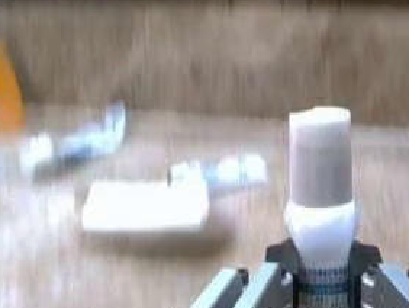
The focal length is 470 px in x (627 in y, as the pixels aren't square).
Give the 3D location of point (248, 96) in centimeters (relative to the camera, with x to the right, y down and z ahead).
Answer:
(6.3, -6.1, 66.2)

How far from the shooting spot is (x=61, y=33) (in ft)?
2.439

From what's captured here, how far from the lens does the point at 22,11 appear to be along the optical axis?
756 millimetres

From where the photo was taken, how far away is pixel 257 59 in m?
0.642

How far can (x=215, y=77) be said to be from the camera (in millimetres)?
672

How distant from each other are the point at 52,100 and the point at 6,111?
0.071 meters

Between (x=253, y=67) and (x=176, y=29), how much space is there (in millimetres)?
116

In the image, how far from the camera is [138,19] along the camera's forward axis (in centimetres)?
69.1

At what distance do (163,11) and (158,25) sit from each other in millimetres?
18

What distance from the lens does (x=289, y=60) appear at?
0.625 metres

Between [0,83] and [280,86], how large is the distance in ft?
1.295

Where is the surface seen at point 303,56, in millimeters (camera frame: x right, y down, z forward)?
(133, -98, 616)

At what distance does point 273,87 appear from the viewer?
64.5 centimetres

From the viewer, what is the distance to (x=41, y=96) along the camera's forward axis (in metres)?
0.789

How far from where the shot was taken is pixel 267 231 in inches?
18.54

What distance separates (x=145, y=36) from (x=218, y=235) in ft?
0.982

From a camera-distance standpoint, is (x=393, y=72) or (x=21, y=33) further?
(x=21, y=33)

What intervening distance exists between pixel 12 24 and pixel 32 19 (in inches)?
1.43

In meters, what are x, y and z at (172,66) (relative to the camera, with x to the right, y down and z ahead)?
(-0.044, -0.095, 0.692)
